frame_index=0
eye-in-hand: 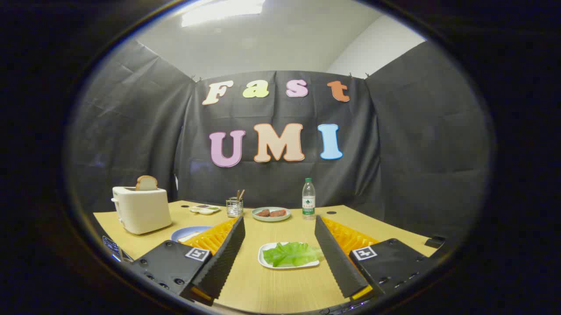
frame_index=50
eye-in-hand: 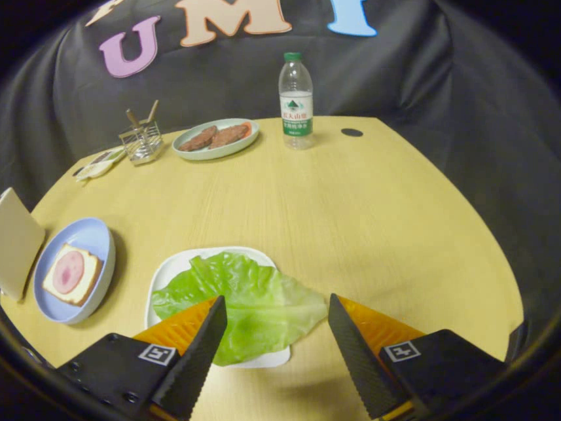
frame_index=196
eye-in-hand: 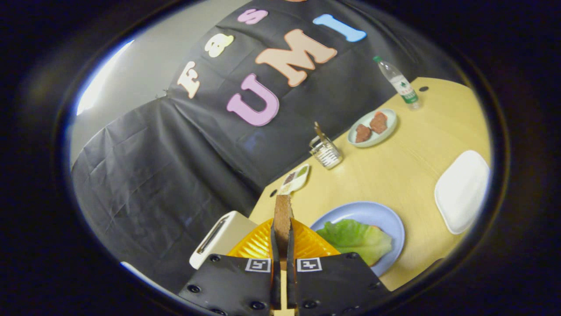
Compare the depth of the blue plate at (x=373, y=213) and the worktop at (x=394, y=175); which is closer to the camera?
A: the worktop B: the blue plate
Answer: B
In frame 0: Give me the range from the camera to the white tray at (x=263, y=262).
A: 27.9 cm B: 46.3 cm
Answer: A
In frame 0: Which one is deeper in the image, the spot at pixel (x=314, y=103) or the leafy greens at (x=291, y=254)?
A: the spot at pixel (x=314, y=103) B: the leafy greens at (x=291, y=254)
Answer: A
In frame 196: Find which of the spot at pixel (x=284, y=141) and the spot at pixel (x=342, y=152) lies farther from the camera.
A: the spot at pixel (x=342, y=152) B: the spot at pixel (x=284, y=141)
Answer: B
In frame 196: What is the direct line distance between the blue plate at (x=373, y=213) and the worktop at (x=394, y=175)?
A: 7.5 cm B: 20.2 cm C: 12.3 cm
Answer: C
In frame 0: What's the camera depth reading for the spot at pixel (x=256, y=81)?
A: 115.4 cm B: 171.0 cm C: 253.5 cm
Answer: A
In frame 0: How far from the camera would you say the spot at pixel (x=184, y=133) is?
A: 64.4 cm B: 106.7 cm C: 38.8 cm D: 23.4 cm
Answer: B
